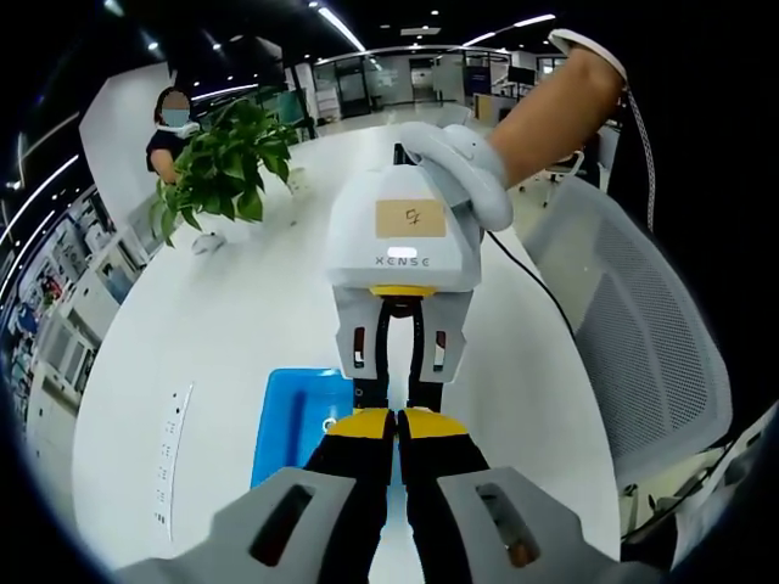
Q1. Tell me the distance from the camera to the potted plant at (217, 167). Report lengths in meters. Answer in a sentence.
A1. Seen from the camera, the potted plant at (217, 167) lies at a depth of 0.360 m.

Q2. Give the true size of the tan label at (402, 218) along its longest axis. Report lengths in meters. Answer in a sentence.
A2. The real-world length of the tan label at (402, 218) comes to approximately 0.025 m.

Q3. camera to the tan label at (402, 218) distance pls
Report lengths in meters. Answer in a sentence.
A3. Relative to the camera, the tan label at (402, 218) sits at a depth of 0.091 m.

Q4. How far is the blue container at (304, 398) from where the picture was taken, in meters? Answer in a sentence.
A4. The camera sees the blue container at (304, 398) at a depth of 0.280 m.

